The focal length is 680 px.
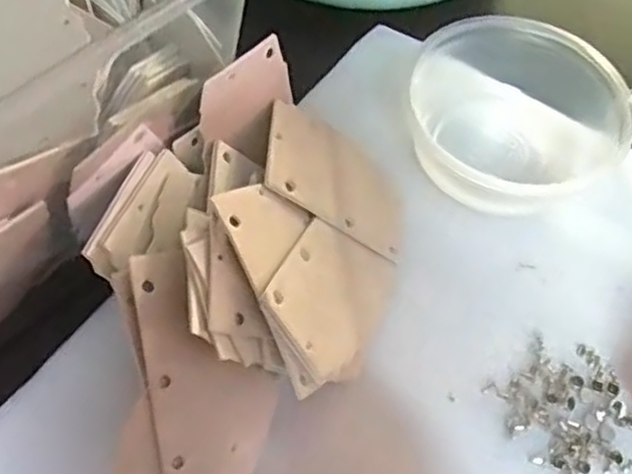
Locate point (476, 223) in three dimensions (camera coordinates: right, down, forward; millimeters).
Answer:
(84, -7, 355)

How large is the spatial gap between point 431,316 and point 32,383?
7.09 inches

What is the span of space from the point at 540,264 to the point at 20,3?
271mm

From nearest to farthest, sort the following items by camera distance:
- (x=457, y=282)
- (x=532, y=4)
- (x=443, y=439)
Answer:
(x=443, y=439)
(x=457, y=282)
(x=532, y=4)

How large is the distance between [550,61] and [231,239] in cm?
19.6

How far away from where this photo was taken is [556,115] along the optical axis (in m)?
0.394

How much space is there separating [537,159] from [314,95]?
130 mm

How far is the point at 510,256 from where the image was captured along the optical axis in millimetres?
346

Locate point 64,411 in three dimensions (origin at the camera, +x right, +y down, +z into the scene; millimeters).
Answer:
(-104, 72, 285)

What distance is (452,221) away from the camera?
13.96 inches

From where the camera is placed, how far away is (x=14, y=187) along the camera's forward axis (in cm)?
24.6

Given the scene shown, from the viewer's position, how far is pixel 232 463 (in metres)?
0.268

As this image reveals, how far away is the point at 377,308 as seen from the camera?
30.8cm

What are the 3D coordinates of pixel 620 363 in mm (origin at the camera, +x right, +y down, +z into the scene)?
(141, 59, 314)

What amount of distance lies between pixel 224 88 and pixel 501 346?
0.172 meters

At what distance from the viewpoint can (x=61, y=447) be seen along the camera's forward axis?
27.9cm

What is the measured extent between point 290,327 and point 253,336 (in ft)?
0.049

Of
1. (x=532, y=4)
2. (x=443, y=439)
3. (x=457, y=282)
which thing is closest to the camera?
(x=443, y=439)

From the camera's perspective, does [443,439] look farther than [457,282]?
No

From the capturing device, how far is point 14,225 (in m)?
0.253

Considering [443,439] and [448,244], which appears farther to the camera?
[448,244]

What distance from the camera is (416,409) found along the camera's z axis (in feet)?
0.971

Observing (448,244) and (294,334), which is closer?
(294,334)
